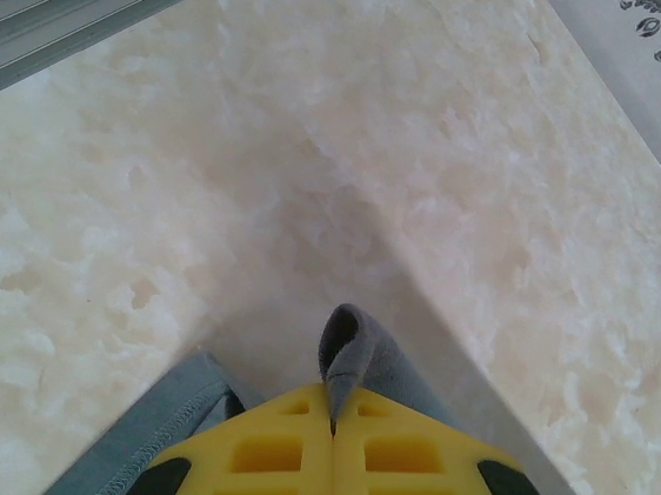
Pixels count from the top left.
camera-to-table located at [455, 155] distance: 0.297 m
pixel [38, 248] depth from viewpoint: 0.197 m
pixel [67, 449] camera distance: 0.189 m
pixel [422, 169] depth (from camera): 0.285 m
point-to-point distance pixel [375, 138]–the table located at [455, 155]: 0.058 m
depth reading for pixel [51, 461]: 0.186 m
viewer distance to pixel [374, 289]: 0.258 m
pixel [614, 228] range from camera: 0.346 m
